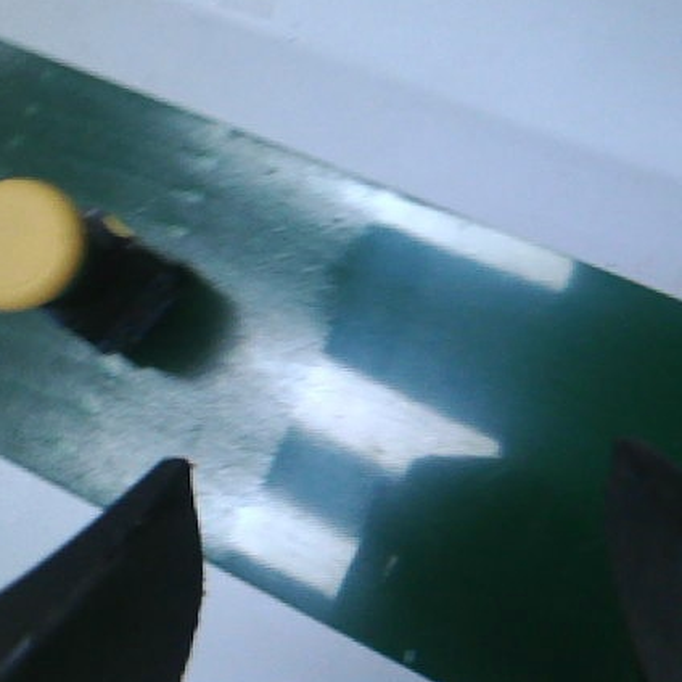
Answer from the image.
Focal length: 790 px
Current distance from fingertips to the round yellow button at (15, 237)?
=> The gap from the gripper tips to the round yellow button at (15, 237) is around 6.2 inches.
